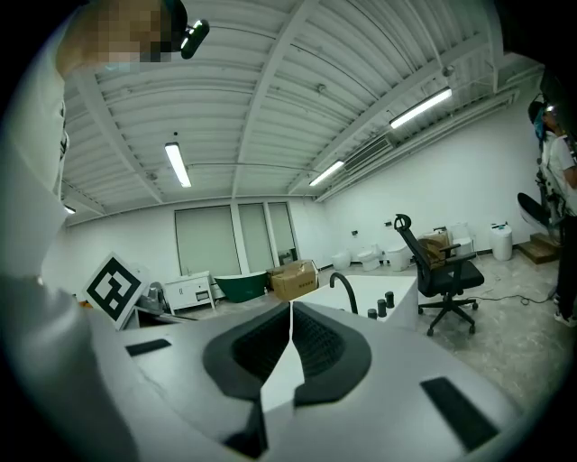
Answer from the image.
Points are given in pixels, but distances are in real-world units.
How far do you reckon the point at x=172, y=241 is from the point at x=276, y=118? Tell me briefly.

I'd say 3.66 m.

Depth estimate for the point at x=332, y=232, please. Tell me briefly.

Depth: 5.02 m.

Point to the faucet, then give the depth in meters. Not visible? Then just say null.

x=352, y=300, 0.48 m

